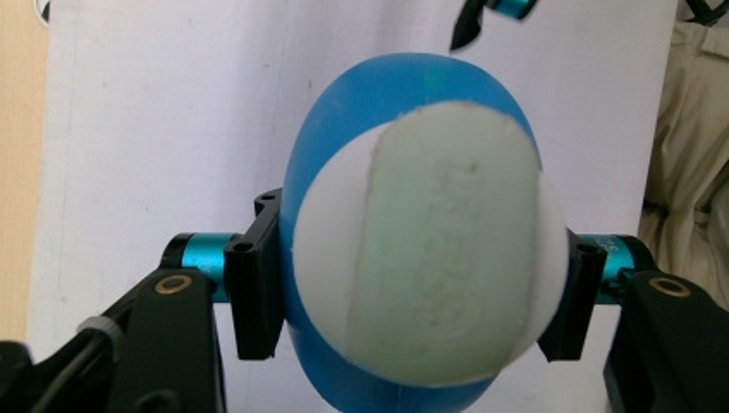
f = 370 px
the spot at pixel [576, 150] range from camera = 29.5 centimeters
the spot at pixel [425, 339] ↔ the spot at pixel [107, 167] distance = 35.0 centimeters
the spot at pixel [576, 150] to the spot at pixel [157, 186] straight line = 34.7 centimeters
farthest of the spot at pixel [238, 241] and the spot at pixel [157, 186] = the spot at pixel [157, 186]
